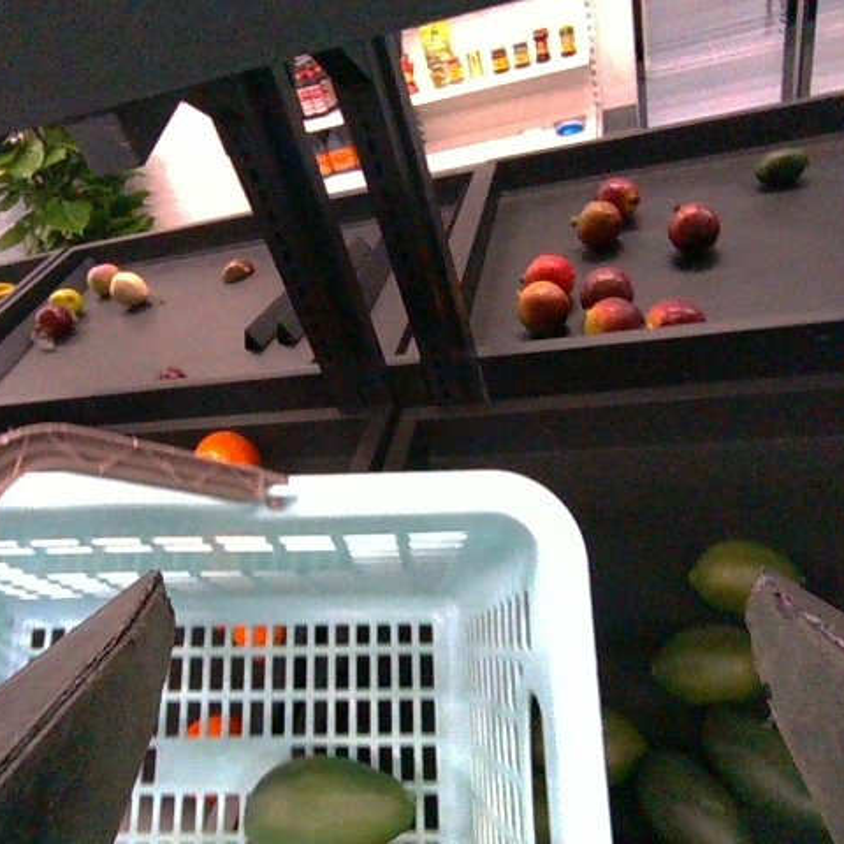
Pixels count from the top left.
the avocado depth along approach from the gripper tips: 17 cm
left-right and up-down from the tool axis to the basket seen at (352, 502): 2 cm left, then 10 cm down
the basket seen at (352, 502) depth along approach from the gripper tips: 16 cm
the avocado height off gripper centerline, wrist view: 32 cm down
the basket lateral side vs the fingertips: left
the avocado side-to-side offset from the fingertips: 4 cm left
